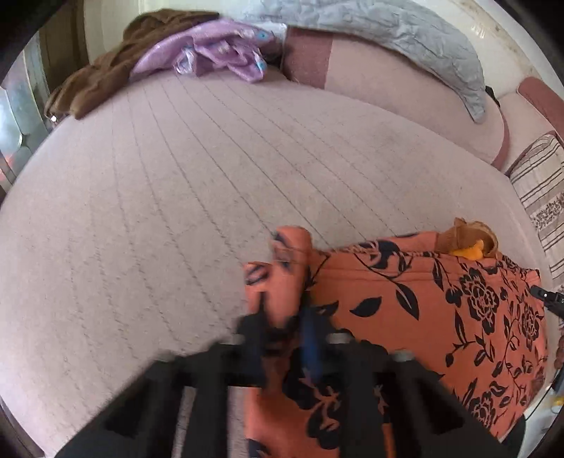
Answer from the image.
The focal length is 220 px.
[request] For the log: distance between point [164, 299] and the bed at [176, 211]? Reply in plain English.
[reply] A string stretched from point [164, 299] to the bed at [176, 211] would measure 2.5 inches.
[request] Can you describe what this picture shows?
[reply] A dark gripper, blurry in the foreground, is at an orange cloth with a black floral pattern on a pale padded surface, with more fabrics lying along the far side.
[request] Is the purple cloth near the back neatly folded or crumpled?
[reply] The purple cloth is crumpled.
[request] At what distance from the camera does point [439, 147] appear? Reply in plain English.
[reply] Point [439, 147] appears at a camera distance of 11.4 inches.
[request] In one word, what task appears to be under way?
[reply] Folding
[request] Calculate the distance from point [337, 281] to point [214, 214]. Reply in plain English.
[reply] Between point [337, 281] and point [214, 214], the distance is 3.7 inches.
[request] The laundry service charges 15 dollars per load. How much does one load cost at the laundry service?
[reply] 15 dollars
[request] Work out how far the bed at [176, 211] is from the camera's viewpoint. Reply in plain English.
[reply] By my estimate, the bed at [176, 211] is 5.7 inches from the camera.
